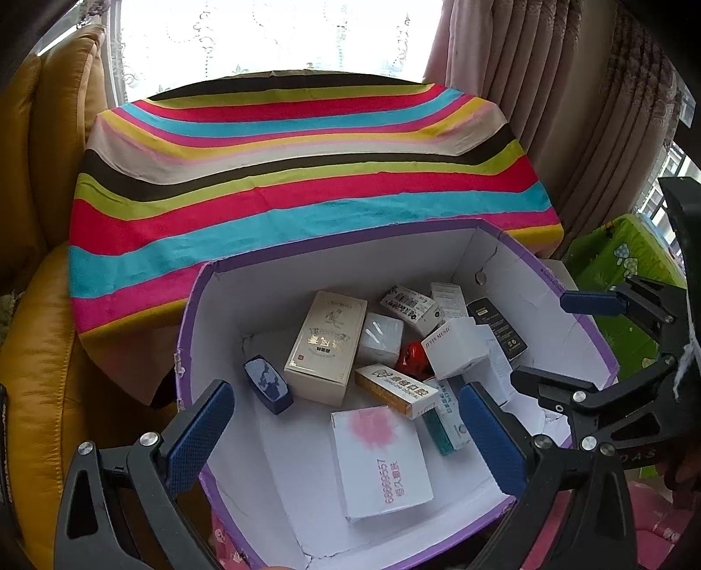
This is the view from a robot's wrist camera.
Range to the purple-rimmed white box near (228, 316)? 21.7 cm
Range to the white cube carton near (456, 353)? 20.1 cm
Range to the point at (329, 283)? 24.3 cm
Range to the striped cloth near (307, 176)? 34.5 cm
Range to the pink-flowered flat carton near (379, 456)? 16.4 cm
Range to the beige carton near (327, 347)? 20.7 cm
